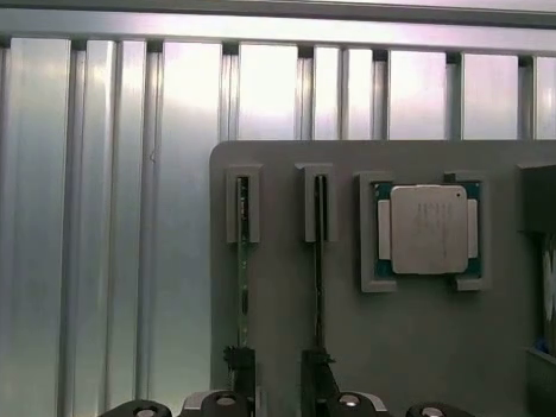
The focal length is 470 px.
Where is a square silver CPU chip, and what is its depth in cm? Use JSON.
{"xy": [429, 213], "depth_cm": 22.5}
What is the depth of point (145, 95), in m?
0.246
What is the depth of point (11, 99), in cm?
24.2
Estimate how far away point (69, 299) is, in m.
0.240
